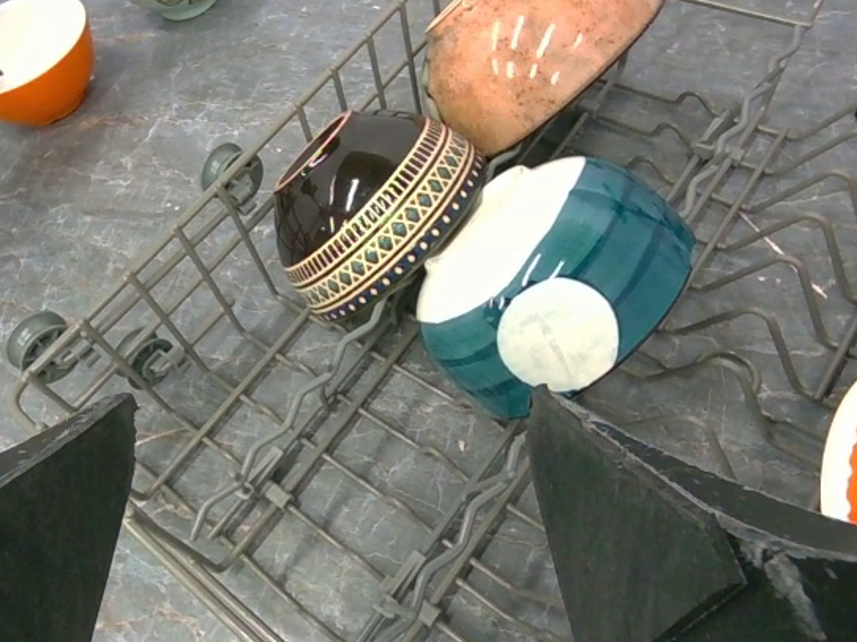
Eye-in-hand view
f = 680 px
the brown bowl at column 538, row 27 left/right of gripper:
right
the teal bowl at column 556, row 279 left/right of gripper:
right
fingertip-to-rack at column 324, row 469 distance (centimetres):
18.7
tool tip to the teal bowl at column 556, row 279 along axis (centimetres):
7.8
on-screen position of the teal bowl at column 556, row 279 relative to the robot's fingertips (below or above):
above
